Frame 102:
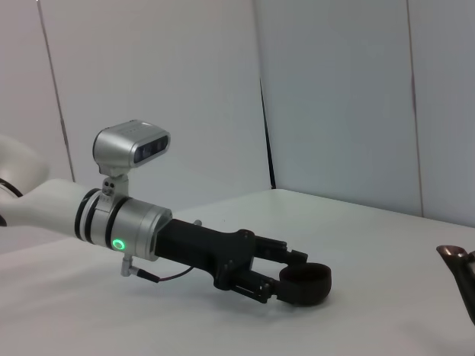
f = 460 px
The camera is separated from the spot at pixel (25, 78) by 77.8 cm.
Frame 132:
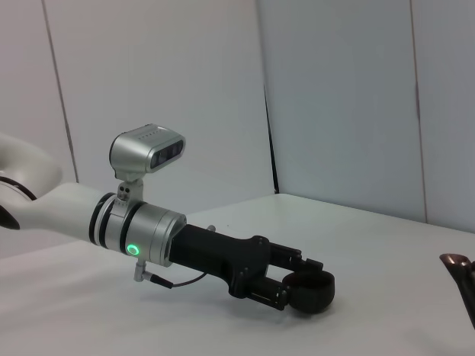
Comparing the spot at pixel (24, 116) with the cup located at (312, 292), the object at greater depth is the spot at pixel (24, 116).
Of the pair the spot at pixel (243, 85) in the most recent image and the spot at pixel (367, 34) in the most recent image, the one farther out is the spot at pixel (243, 85) in the most recent image.
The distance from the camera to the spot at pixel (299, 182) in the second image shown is 96.0 cm.
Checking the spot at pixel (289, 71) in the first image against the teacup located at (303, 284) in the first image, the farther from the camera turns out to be the spot at pixel (289, 71) in the first image.
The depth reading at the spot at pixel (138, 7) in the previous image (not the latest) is 84.9 cm.
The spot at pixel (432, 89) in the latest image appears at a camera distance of 63.1 cm.
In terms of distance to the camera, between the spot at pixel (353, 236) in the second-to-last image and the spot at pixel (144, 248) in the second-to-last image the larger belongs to the spot at pixel (353, 236) in the second-to-last image.
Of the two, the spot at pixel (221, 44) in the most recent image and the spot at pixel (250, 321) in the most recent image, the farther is the spot at pixel (221, 44) in the most recent image.
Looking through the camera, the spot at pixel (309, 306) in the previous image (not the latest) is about 45.4 cm away.
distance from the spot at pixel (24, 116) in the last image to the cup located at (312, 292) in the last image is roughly 58.8 cm
